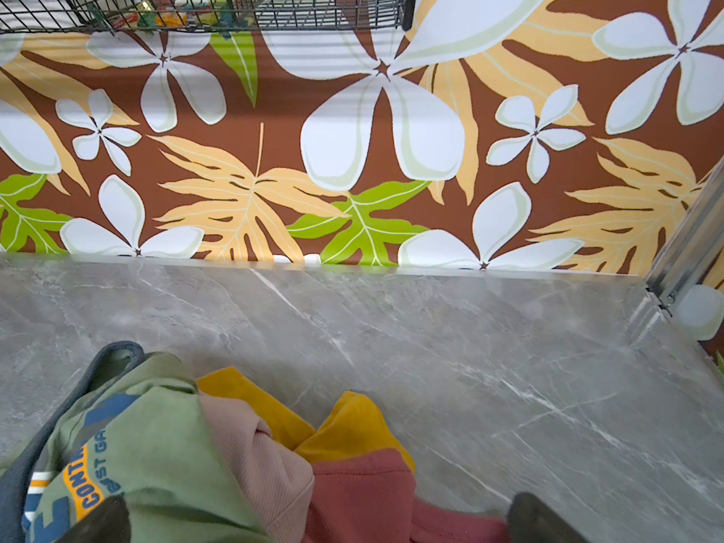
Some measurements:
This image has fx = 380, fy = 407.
I want to point straight at the dusty-rose garment at (379, 542). In my camera view, up or down? -> down
How far off is the cloth at (273, 473) from the hand's fingertips, in millimetres? -> 121 mm
The dusty-rose garment at (379, 542) sideways from the fingers: how far, in millimetres? -> right: 39 mm
